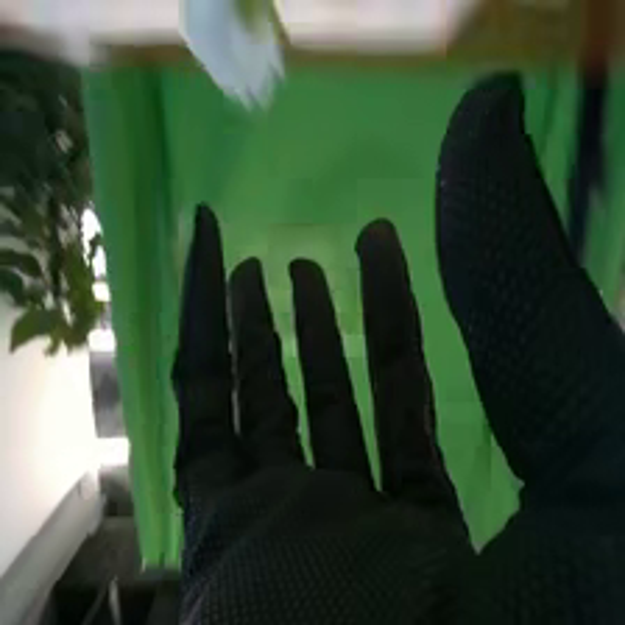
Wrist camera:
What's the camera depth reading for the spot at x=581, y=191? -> 32.6 centimeters.
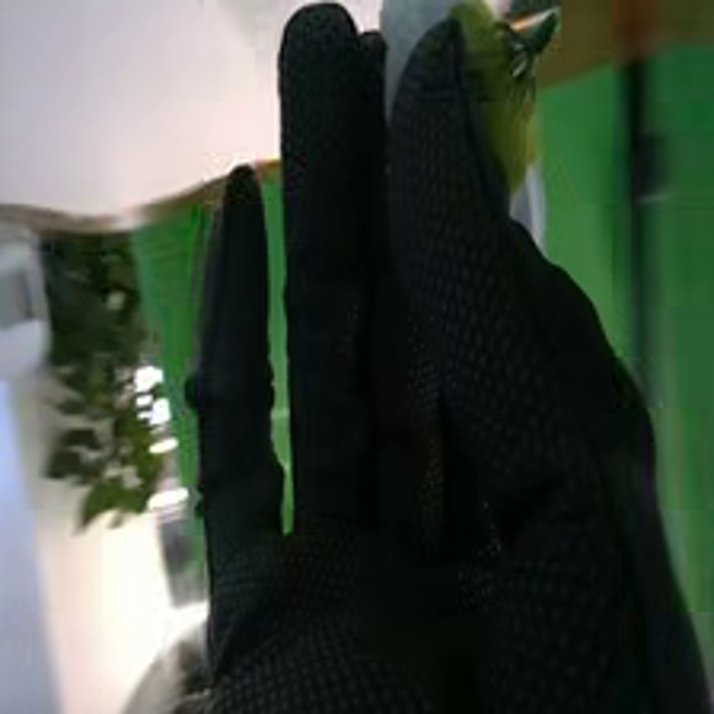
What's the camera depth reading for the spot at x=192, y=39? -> 14.5 centimeters.
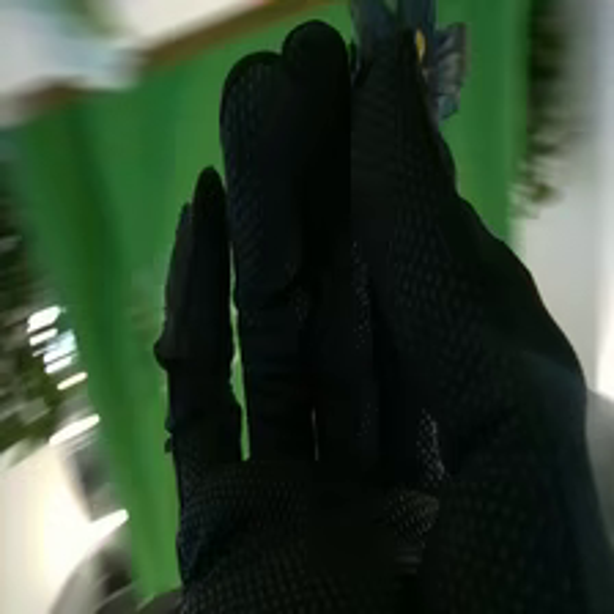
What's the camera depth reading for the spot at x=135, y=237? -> 127.1 centimeters.
